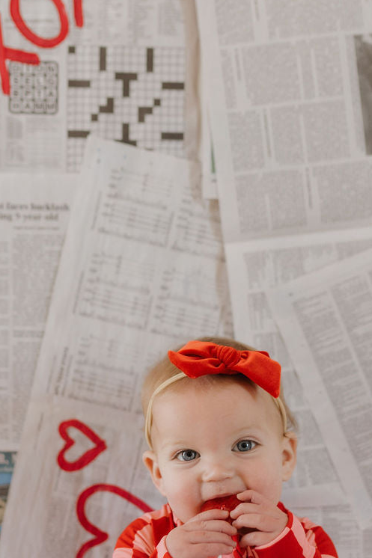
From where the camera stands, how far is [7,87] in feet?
3.59

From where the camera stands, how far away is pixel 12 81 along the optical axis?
1094 mm

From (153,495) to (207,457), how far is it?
30cm

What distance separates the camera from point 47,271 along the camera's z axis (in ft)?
3.58

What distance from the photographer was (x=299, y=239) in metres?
1.06

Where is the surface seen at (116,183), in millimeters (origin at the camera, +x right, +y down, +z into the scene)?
(-89, -121, 1085)

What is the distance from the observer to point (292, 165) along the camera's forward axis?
106 centimetres

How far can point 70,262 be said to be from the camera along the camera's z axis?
3.56 ft

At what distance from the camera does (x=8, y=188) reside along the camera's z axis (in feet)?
3.58

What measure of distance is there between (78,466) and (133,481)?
74 mm

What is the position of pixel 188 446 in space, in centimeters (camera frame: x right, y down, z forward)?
(0, 16, 79)

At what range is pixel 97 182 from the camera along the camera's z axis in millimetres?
1087

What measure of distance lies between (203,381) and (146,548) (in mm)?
211

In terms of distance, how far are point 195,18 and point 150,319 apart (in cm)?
38

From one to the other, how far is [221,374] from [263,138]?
0.38 m

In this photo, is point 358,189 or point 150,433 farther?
point 358,189

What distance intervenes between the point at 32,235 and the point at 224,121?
29 centimetres

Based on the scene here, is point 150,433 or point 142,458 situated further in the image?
point 142,458

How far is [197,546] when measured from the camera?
0.74m

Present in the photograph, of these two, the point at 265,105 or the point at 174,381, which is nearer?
the point at 174,381

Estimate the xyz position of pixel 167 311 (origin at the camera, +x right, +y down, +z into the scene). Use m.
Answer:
(-0.02, 0.04, 1.08)
